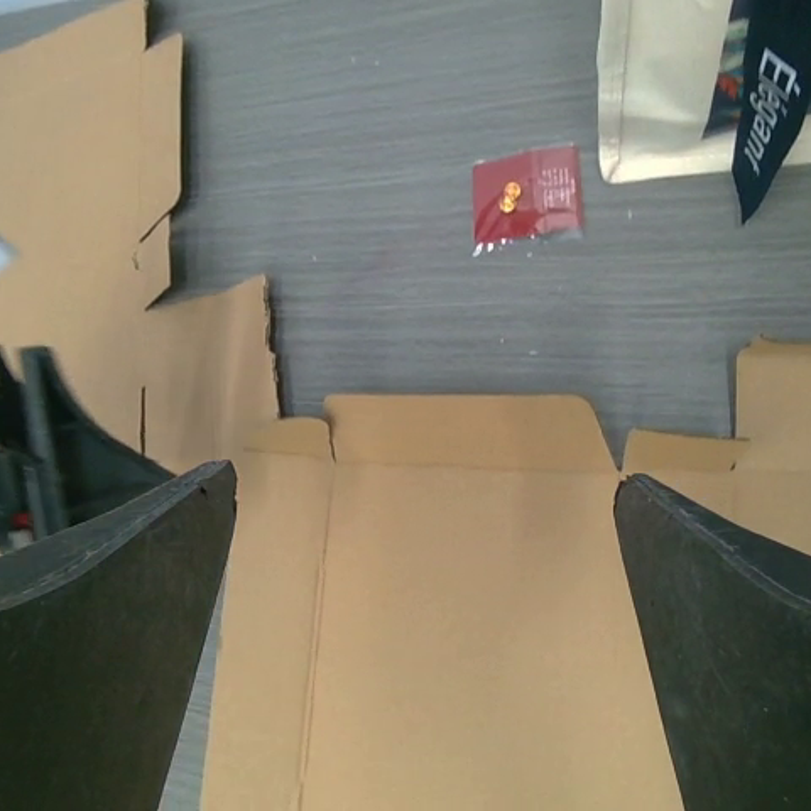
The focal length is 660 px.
How far is the small red packet near column 527, row 193 from where the fingertips are?
=> 320 mm
